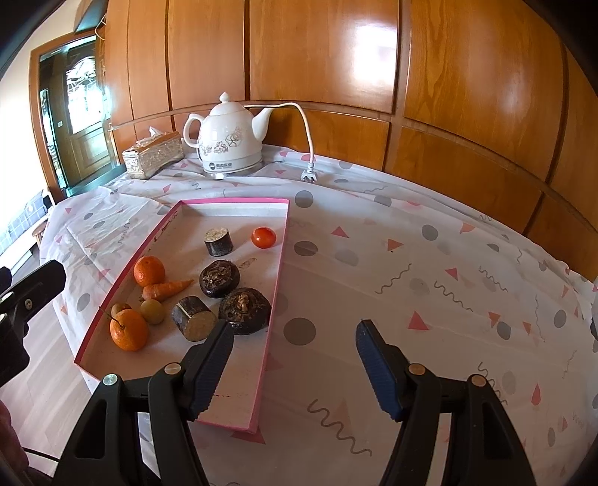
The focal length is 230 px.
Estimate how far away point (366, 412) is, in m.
0.153
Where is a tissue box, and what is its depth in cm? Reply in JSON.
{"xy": [152, 152], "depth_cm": 51.3}
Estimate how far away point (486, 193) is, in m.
0.349
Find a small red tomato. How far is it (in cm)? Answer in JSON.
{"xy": [262, 237], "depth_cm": 28.2}
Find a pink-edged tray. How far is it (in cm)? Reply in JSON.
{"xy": [177, 238], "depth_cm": 30.9}
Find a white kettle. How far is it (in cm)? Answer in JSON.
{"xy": [231, 135], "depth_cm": 42.0}
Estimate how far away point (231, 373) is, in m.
0.174
